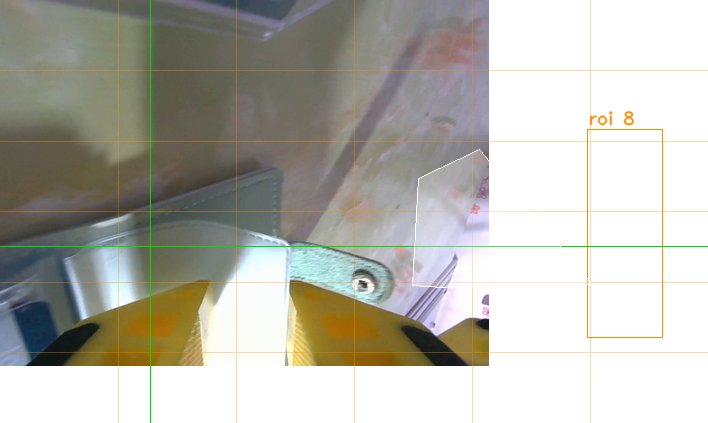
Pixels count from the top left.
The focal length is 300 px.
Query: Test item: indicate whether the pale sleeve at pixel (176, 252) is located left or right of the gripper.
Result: That's left.
